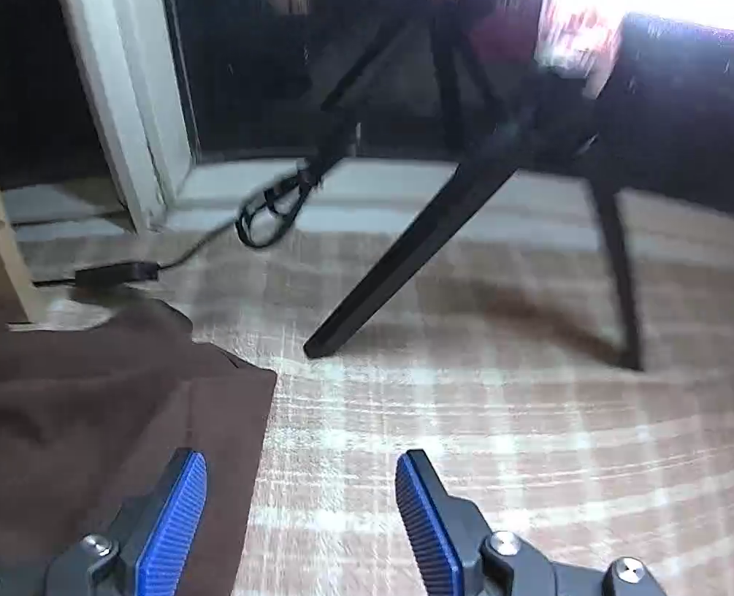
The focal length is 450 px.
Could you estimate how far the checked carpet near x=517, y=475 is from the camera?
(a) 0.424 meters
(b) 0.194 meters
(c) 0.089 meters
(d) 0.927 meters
b
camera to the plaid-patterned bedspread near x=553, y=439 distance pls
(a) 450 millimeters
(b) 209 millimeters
b
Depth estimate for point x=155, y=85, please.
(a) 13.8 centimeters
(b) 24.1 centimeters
b
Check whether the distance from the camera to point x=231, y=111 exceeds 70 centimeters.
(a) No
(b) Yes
a
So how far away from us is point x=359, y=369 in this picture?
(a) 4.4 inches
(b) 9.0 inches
b
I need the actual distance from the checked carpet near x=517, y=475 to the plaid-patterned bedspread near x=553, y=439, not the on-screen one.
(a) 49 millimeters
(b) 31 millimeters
b
